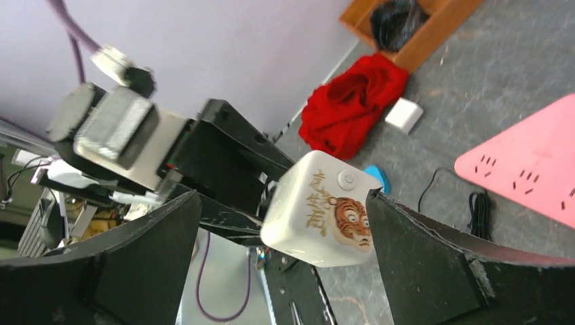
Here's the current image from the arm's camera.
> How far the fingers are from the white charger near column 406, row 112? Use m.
0.366 m
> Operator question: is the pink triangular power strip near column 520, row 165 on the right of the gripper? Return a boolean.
true
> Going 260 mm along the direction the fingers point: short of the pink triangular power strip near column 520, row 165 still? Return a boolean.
false
